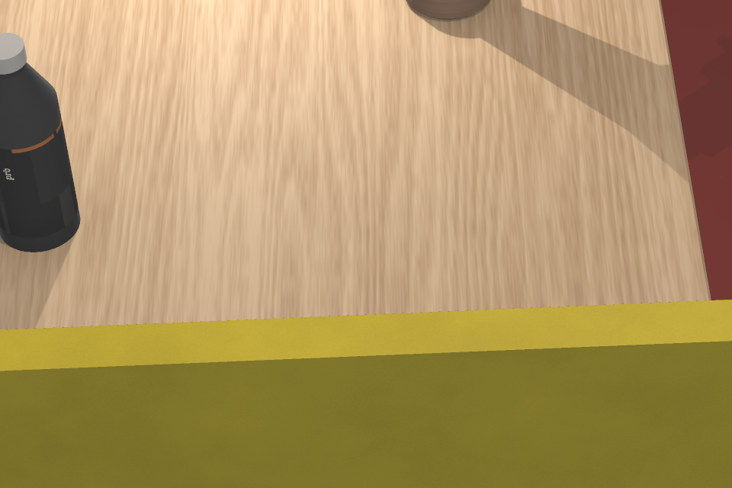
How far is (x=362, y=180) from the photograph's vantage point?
5.634 ft

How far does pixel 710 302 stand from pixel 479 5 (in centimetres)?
106.7

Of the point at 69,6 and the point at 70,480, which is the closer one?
the point at 70,480

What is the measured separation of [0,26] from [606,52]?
0.501 metres

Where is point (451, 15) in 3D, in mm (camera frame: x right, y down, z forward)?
(69, -187, 1842)

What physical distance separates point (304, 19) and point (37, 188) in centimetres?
32.6

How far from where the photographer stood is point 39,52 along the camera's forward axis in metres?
1.846

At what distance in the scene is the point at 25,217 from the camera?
5.424 ft

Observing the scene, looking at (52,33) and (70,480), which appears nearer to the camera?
(70,480)

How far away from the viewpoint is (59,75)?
1.823 m

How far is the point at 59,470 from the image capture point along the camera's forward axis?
2.736ft

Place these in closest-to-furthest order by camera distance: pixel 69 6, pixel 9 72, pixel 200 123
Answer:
pixel 9 72 → pixel 200 123 → pixel 69 6

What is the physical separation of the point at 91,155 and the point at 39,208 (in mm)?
115

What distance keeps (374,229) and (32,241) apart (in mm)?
254

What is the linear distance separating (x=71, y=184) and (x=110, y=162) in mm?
84

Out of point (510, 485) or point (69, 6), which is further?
point (69, 6)

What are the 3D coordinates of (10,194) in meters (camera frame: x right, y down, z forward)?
(-0.258, -0.036, 1.639)

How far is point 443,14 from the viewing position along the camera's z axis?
184.2cm

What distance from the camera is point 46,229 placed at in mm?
1665

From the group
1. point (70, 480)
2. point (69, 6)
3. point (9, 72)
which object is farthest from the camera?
point (69, 6)

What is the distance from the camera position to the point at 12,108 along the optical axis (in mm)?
1589

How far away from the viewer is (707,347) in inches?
31.13

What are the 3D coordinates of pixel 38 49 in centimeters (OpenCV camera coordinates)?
(-26.8, -15.9, 184.8)
